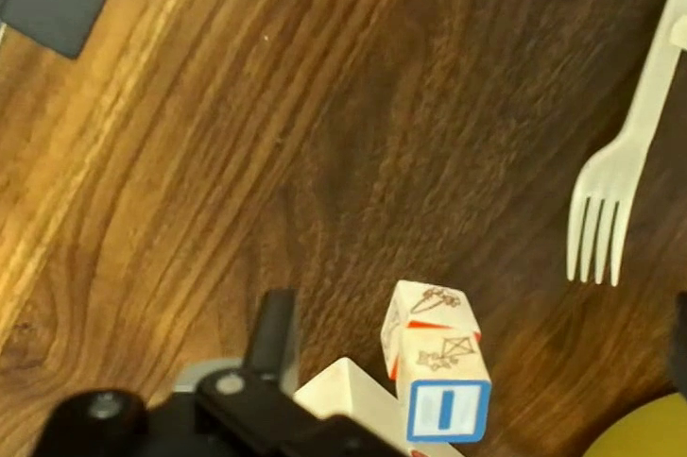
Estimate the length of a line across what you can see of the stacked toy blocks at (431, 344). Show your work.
True size: about 6.8 cm
Opposite edges: (418, 282), (453, 443)
Size in pixels = sqrt((453 - 418)^2 + (443 - 282)^2) = 165 px
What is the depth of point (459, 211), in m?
0.277
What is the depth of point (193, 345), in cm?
29.8
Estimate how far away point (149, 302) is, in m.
0.286
